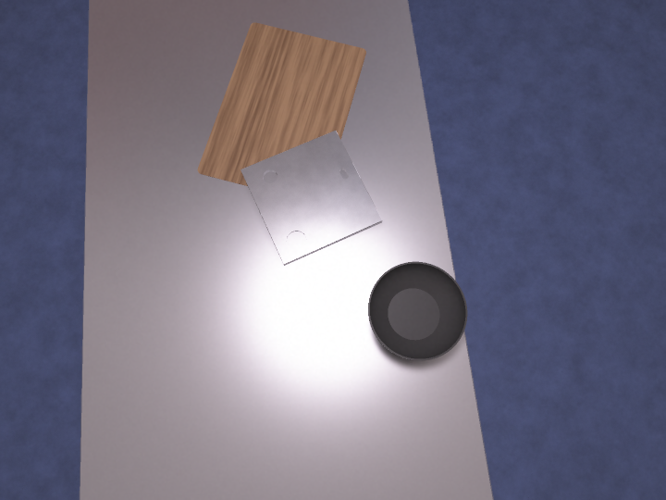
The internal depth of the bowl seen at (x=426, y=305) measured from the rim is 35 mm.
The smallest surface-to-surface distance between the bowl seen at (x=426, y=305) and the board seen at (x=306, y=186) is 80 mm.
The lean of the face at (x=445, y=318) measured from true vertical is 60°.
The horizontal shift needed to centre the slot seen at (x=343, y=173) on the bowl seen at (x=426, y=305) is 241 mm.
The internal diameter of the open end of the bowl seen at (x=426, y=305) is 135 mm.
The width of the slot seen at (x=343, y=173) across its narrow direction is 11 mm.
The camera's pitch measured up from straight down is 16°.
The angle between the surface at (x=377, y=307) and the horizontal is 40°.
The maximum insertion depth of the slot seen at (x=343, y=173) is 8 mm.
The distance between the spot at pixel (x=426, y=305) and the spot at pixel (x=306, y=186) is 257 mm.
